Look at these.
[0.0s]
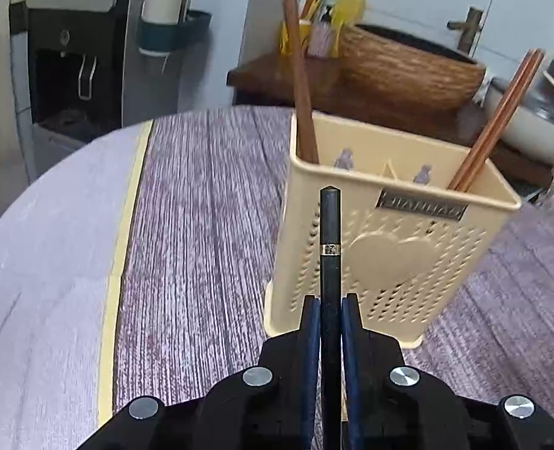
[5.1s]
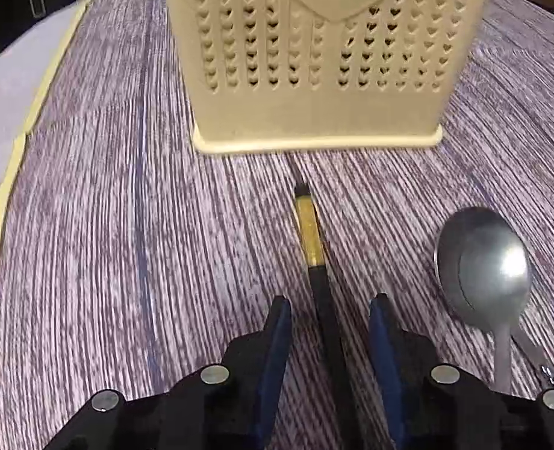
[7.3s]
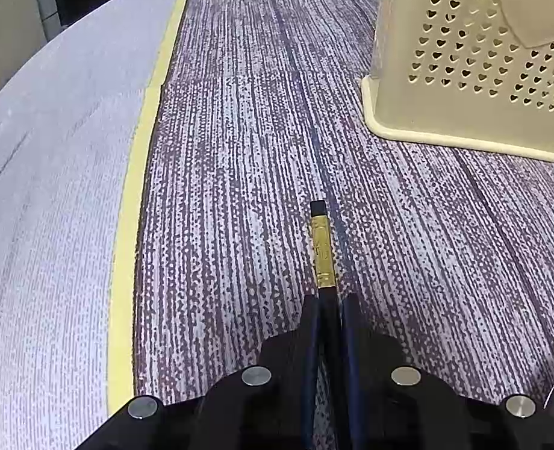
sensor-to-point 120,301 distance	132 mm
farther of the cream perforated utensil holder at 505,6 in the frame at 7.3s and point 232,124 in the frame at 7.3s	point 232,124 in the frame at 7.3s
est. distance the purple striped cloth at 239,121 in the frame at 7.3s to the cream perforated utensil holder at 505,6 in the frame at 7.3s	143 mm
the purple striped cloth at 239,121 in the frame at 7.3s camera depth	192 mm
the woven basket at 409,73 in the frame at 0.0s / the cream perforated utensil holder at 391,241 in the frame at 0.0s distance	619 mm
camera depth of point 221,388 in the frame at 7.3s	77 mm
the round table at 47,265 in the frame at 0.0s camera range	284 mm
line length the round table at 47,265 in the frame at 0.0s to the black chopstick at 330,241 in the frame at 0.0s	283 mm
